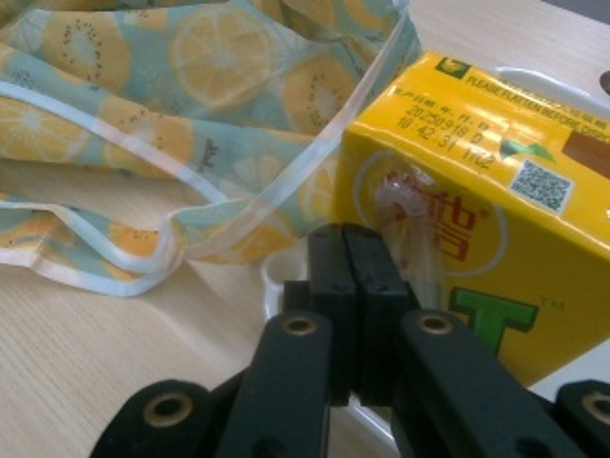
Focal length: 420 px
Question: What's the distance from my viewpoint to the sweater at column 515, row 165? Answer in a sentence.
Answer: I can't find the sweater in this picture.

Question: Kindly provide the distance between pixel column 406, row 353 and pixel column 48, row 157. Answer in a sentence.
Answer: It's about 19.1 cm.

